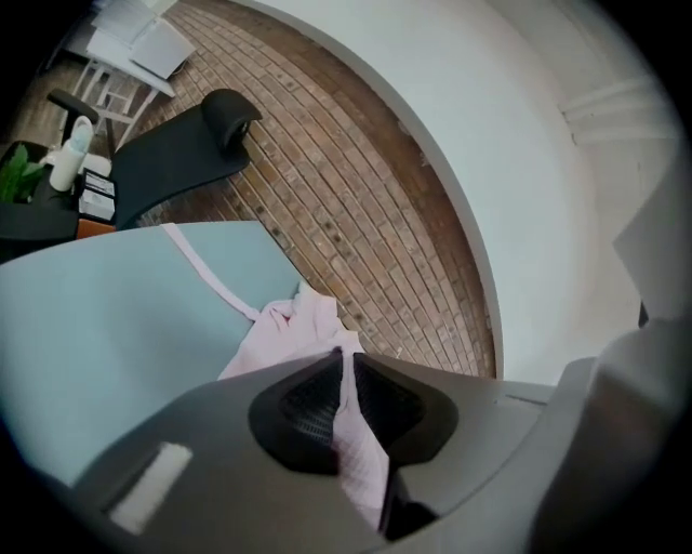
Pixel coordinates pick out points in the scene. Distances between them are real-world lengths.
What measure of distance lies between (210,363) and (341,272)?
1.751 feet

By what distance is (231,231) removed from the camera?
39.8cm

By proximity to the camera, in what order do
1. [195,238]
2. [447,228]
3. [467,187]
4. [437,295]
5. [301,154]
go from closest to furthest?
[195,238], [467,187], [301,154], [447,228], [437,295]

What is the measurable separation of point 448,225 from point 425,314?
42.6 centimetres

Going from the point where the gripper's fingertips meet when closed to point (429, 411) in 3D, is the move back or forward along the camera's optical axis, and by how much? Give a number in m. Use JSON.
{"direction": "back", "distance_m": 0.067}

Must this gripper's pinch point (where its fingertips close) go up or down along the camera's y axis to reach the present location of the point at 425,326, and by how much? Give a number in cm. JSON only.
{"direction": "down", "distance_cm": 20.7}

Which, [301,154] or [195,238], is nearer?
[195,238]

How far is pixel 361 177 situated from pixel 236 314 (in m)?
0.59

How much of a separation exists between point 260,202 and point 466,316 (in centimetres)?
113.7

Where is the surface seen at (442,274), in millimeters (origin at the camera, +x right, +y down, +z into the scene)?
(447, -3, 681)

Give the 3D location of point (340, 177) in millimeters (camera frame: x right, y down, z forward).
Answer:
(-19, -363, 556)

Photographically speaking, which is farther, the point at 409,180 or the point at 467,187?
the point at 409,180

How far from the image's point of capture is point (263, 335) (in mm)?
283

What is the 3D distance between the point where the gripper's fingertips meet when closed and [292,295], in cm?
41.9

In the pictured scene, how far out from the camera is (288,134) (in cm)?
49.4

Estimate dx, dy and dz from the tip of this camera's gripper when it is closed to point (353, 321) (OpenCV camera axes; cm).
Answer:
(2.8, 16.3, 62.2)

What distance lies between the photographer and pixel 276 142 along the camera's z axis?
0.50 m

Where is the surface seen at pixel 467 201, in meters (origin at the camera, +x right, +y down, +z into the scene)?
(0.426, -0.255, 0.461)

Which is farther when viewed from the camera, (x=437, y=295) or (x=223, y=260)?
(x=437, y=295)

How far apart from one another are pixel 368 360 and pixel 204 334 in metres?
0.25

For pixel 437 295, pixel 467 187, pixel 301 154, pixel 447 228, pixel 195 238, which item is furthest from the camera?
pixel 437 295

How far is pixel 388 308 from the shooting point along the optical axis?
0.72 meters

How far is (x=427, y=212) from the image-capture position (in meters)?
0.60

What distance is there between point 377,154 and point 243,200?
0.56 metres

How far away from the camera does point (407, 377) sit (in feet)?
0.22

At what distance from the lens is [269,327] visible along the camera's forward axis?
0.31 m

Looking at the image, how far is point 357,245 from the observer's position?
2.076ft
